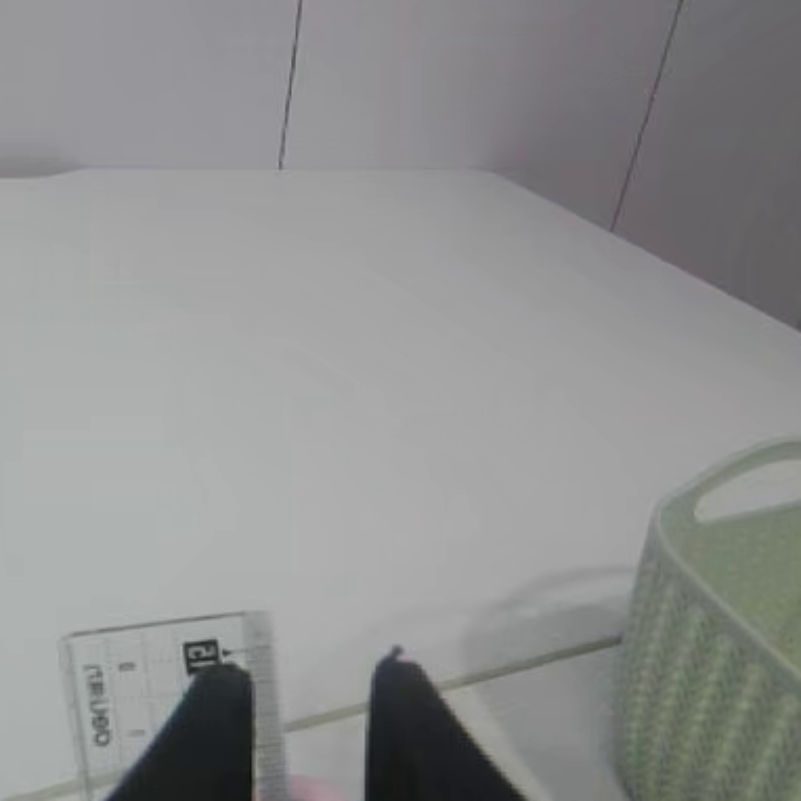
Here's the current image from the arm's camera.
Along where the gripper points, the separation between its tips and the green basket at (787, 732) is one hundred thirteen millimetres.
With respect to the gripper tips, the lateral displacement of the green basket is one hundred seventeen millimetres to the right.
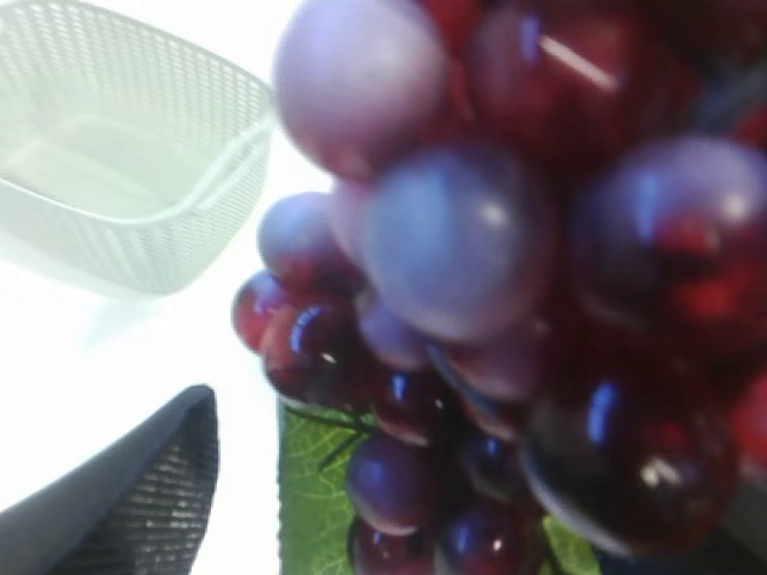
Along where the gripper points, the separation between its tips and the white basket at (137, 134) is three hundred sixty-seven millimetres.
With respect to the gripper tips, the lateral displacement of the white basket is one hundred ninety-seven millimetres to the left.
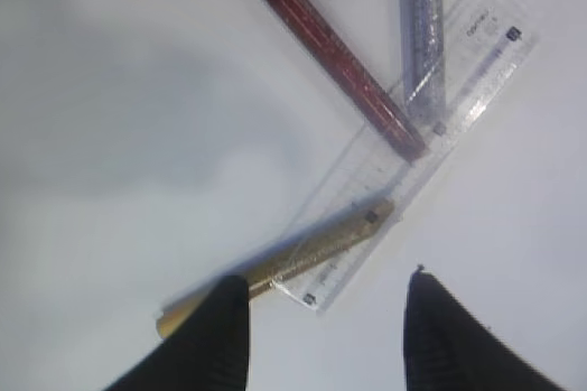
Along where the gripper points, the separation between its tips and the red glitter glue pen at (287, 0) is one hundred thirty-nine millimetres.
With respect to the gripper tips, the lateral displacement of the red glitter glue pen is fifteen millimetres to the left.
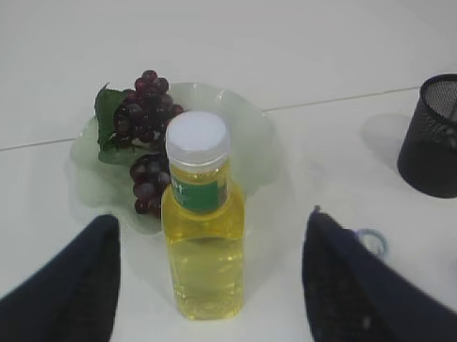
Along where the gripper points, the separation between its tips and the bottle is one hundred sixty-six millimetres.
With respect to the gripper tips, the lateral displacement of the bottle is three millimetres to the left.
